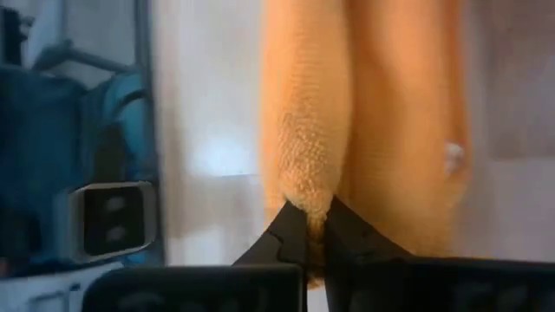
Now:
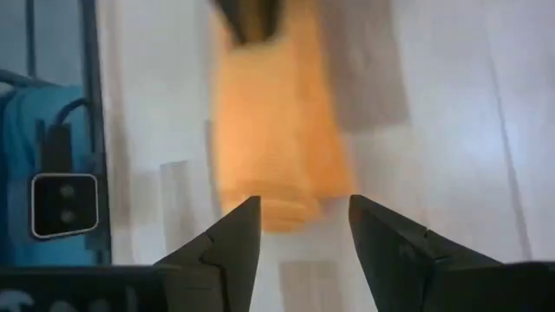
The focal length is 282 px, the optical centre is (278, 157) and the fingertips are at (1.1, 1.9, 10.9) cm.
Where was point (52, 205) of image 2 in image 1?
[99, 221]
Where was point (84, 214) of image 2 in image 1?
[134, 230]
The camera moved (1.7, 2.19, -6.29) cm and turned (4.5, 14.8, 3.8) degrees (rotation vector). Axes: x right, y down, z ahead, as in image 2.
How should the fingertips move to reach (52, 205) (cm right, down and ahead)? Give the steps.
Match in image 1: (99, 221)
Lens distortion: small
Corrected for the turn = (99, 221) rotated by (-4.5, -14.8, -3.8) degrees = (-27, 282)
Disparity in x = -27 - 52 = -79 px
Pixels from centre = -27 - 278 = -305 px
Depth = (focal length * move right - pixels from centre * move ahead) / disparity = (282 * 1.7 - (-305) * (-6.29)) / (-79) = (479.4 - 1918.45) / (-79) = -1439.05 / (-79) = 18.2 cm
Right of the camera ≈ -14.8 cm
Down from the camera ≈ 3.2 cm
From the fingertips = (right, down, depth) - fingertips = (-14.8, 3.2, 18.2) - (1.1, 1.9, 10.9) = (-15.9, 1.3, 7.3) cm
Is that point where the fingertips would close? no
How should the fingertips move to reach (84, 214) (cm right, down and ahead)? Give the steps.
Match in image 1: (134, 230)
Lens distortion: small
Corrected for the turn = (134, 230) rotated by (-4.5, -14.8, -3.8) degrees = (27, 286)
Disparity in y = 286 - 214 = 72 px
Pixels from centre = 286 - 157 = 129 px
Depth = (focal length * move down - pixels from centre * move ahead) / disparity = (282 * 2.19 - 129 * (-6.29)) / 72 = (617.58 - (-811.41)) / 72 = 1428.99 / 72 = 19.8 cm
Right of the camera = (x - centre x) * depth / focal length = (84 - 278) * 19.8 / 282 = -13.6 cm
Down from the camera = (y - centre y) * depth / focal length = (214 - 157) * 19.8 / 282 = 4.0 cm
From the fingertips = (right, down, depth) - fingertips = (-13.6, 4.0, 19.8) - (1.1, 1.9, 10.9) = (-14.7, 2.1, 8.9) cm
Is that point where the fingertips would close? no
